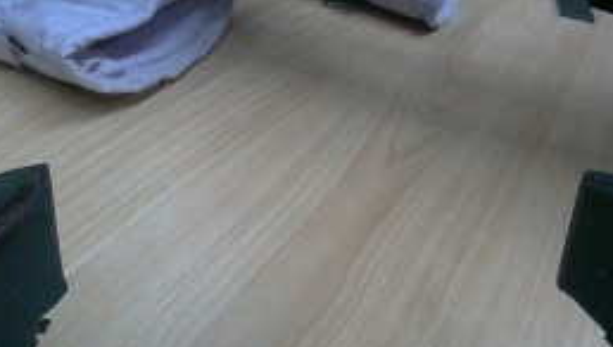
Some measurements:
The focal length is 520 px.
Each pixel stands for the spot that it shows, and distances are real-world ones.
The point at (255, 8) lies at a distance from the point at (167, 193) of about 6.2 inches.
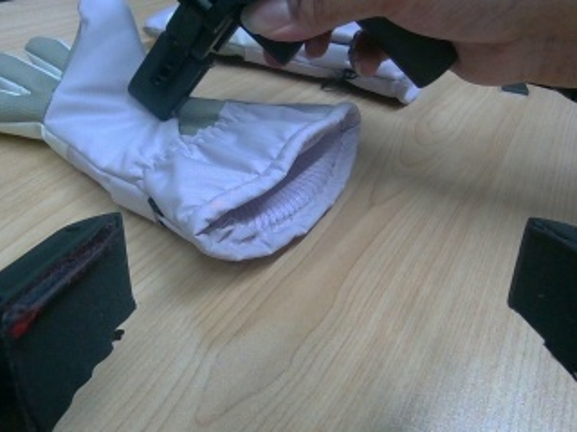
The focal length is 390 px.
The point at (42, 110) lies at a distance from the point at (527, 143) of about 11.6 inches.
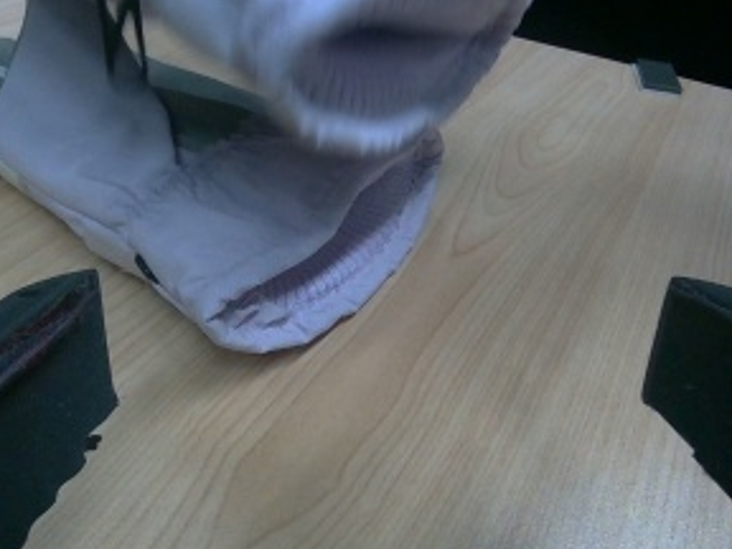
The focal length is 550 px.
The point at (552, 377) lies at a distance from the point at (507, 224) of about 2.9 inches.
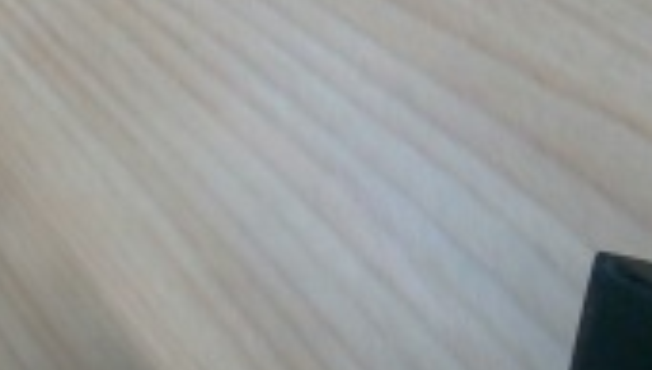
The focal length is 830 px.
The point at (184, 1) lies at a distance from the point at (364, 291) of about 3.1 inches.
